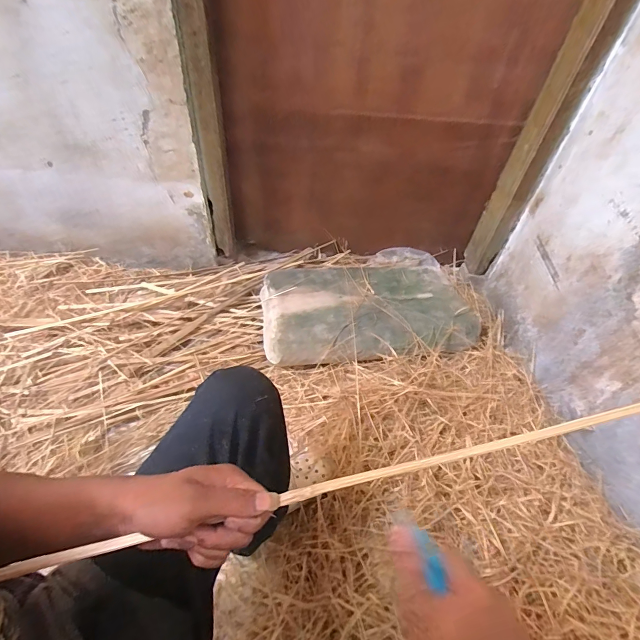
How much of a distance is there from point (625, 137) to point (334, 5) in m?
0.691

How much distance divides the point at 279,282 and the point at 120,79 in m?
0.621

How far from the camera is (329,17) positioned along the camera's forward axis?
2.995 feet

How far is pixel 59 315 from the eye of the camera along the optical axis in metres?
1.118

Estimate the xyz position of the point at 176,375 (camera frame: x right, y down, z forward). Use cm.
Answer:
(-38.4, 14.8, 103.2)

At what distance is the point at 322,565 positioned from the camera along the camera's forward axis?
0.725m

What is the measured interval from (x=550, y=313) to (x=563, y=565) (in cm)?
55.9

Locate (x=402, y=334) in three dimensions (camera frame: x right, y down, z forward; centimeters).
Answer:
(22.3, 4.0, 104.3)

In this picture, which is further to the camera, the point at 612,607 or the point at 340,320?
the point at 340,320

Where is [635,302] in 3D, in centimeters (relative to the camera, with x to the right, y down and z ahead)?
(59.3, -3.3, 72.7)

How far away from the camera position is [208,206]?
1.149 metres

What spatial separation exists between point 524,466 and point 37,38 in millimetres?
1391

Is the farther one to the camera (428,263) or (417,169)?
(428,263)

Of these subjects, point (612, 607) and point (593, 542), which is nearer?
point (612, 607)

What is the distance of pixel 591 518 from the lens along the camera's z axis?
2.252 ft

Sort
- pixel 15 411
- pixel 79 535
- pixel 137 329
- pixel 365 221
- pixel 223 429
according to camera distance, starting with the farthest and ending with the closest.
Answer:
1. pixel 365 221
2. pixel 137 329
3. pixel 15 411
4. pixel 223 429
5. pixel 79 535

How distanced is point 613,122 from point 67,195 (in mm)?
1373

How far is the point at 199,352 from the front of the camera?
107.5cm

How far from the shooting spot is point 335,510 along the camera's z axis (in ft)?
2.620

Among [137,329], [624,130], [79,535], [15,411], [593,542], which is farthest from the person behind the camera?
[137,329]

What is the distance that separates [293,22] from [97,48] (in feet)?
1.471

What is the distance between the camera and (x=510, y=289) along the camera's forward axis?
1.187 m

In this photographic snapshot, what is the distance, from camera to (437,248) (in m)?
1.348
